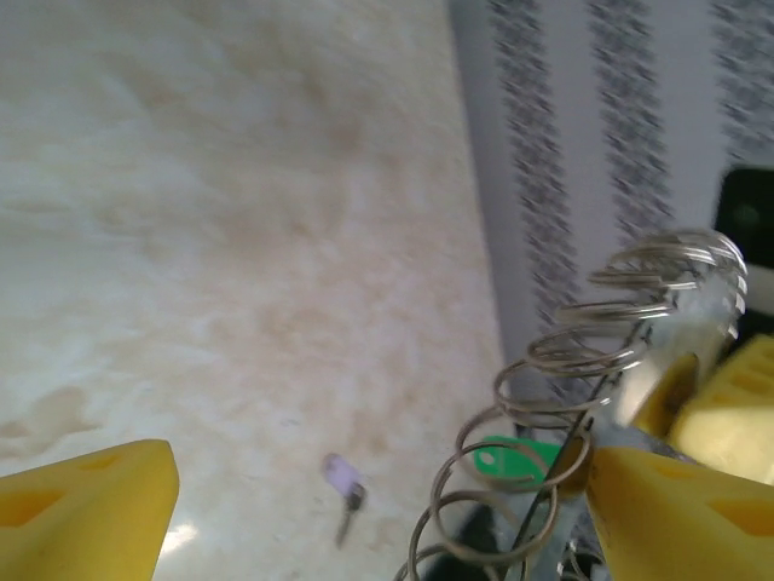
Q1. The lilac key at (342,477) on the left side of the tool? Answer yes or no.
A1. yes

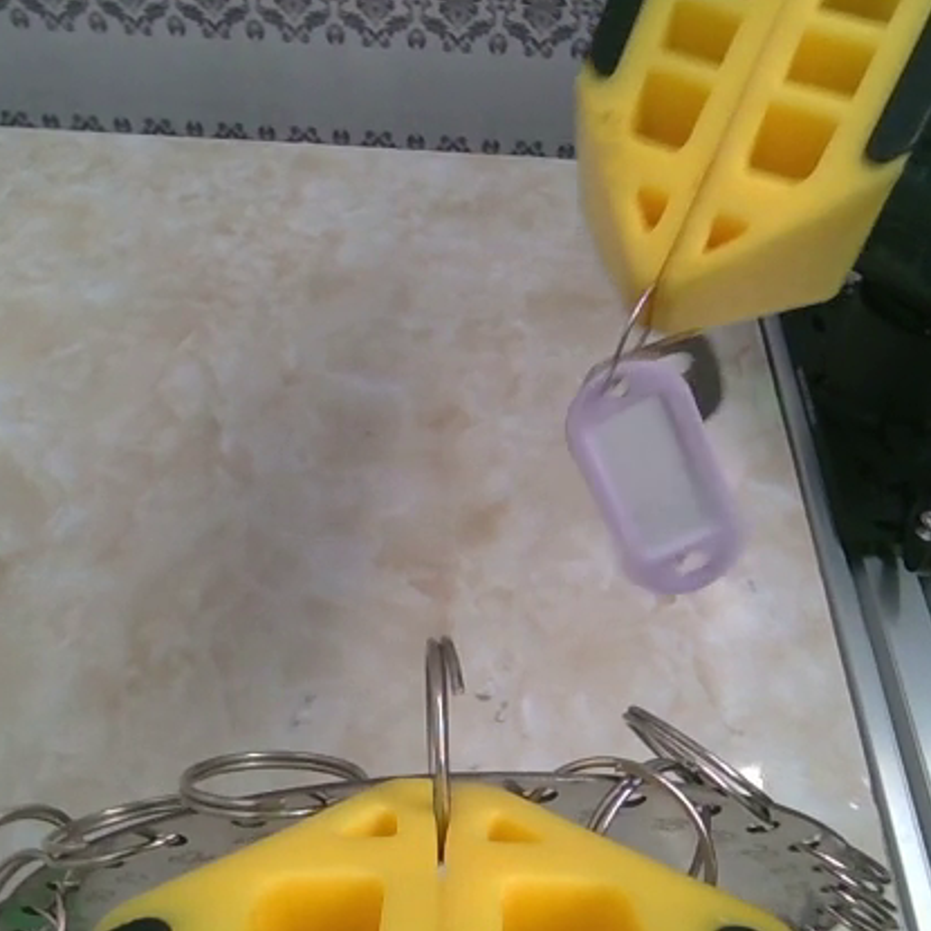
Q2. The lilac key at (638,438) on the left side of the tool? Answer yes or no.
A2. no

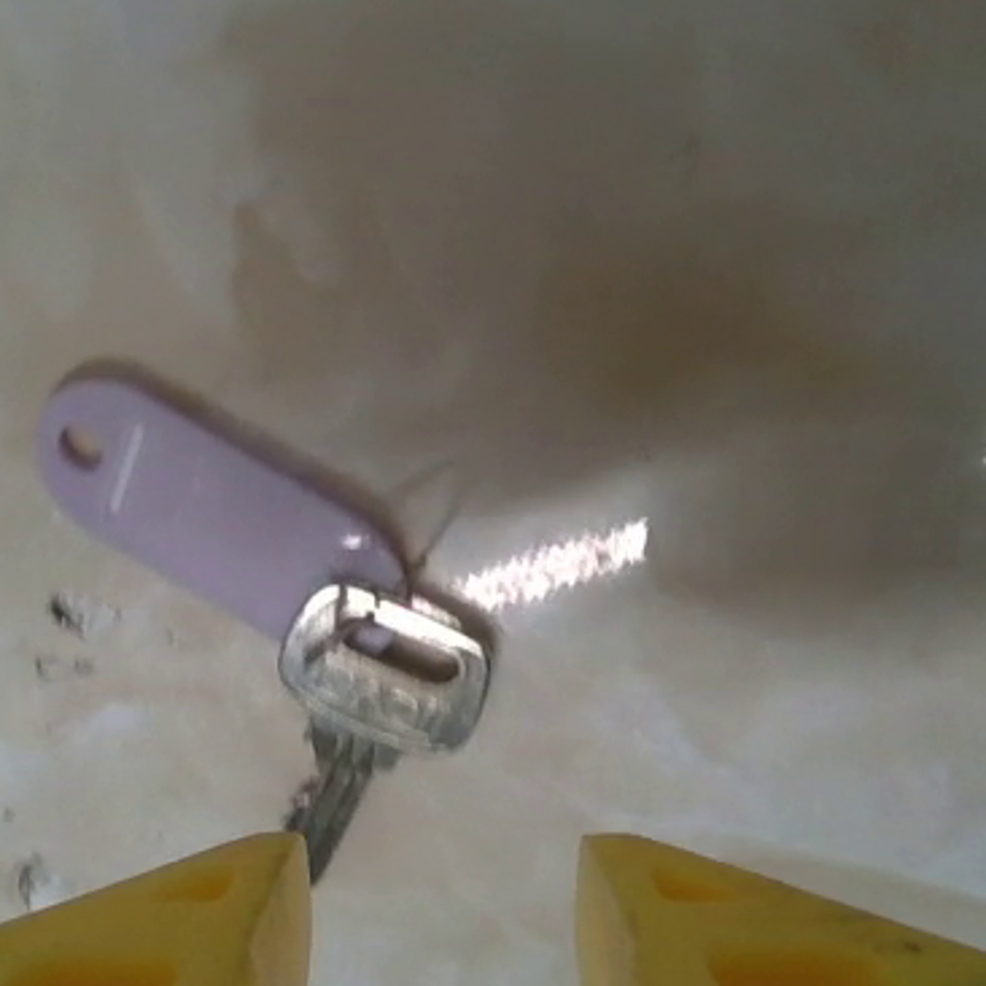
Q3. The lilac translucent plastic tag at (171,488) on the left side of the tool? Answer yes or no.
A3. yes

